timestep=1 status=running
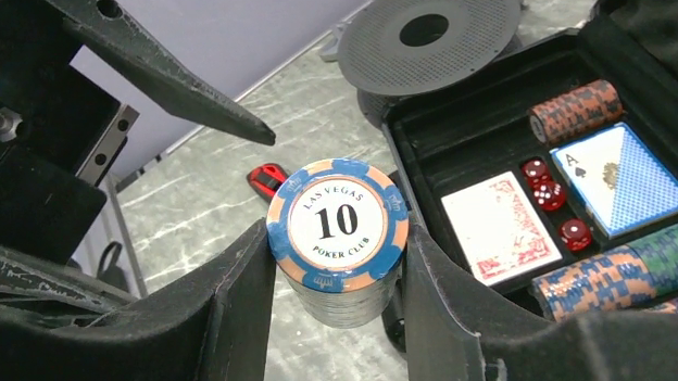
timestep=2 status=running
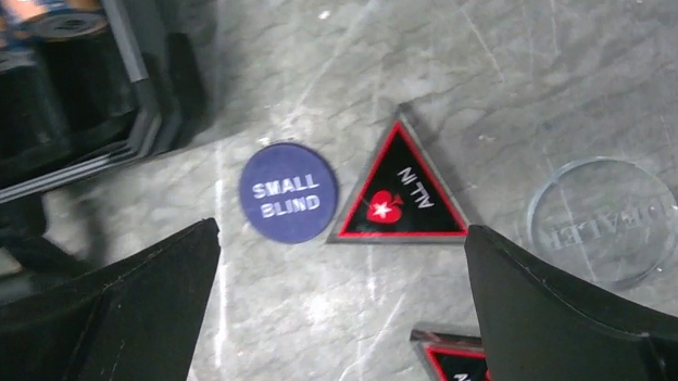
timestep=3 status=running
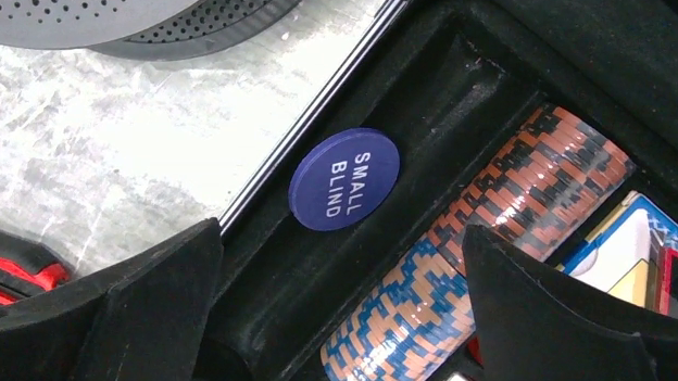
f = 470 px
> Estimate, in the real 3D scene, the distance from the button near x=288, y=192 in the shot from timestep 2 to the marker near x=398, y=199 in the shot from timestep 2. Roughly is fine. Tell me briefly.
Looks like 5cm.
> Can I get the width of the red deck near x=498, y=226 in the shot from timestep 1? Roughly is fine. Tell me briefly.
6cm, roughly.
